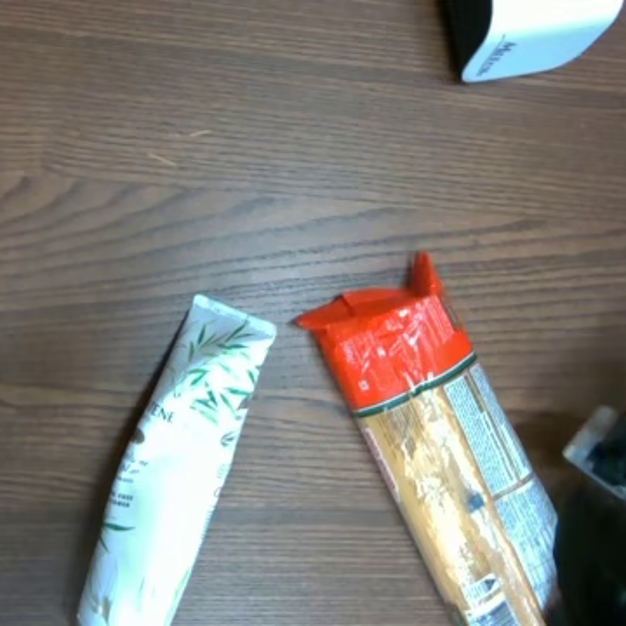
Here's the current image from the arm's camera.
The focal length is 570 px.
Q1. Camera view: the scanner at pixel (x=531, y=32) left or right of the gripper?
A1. Right

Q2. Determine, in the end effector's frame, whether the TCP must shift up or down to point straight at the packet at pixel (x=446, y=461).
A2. Down

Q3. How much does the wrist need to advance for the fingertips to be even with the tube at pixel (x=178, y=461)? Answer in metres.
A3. 0.158m

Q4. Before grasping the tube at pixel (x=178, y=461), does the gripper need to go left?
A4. Yes

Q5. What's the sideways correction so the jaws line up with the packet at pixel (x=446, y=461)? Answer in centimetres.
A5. Right by 11.6cm

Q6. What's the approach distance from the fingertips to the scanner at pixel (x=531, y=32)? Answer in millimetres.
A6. 301mm

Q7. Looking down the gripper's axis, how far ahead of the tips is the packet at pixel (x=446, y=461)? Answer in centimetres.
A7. 19.1cm

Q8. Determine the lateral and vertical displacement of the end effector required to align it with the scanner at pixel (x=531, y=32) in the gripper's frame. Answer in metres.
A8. Right by 0.166m; up by 0.077m

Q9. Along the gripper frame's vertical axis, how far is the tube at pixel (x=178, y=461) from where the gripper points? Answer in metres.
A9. Down by 0.124m

